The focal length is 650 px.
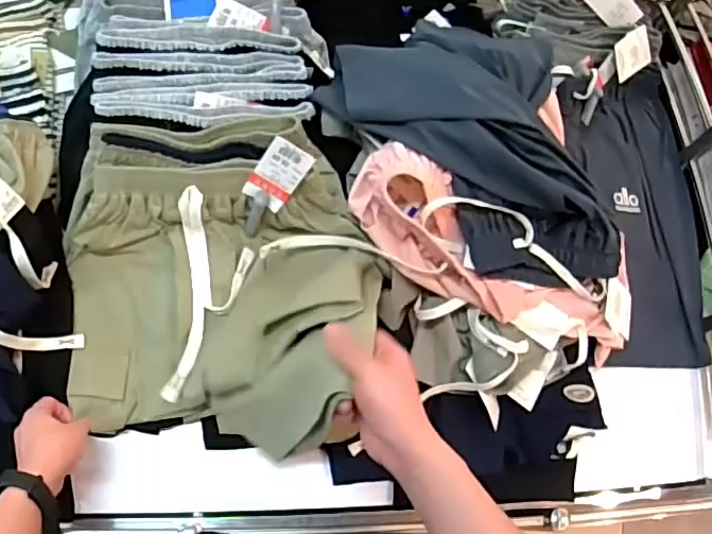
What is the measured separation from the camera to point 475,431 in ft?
2.444

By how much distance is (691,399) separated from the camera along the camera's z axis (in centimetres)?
85.0

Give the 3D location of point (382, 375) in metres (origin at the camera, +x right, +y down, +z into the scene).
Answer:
(0.022, 0.087, 0.529)

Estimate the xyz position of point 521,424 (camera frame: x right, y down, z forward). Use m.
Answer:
(0.204, 0.174, 0.751)

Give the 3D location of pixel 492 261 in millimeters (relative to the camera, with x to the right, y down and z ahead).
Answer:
(148, -10, 692)

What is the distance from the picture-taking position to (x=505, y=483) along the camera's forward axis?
0.749 meters

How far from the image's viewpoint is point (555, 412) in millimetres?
767

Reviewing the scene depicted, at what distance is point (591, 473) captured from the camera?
0.781 meters

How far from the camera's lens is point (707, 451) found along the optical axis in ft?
2.796

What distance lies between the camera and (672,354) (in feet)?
2.790

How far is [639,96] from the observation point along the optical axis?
0.939m

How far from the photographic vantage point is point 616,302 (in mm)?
784
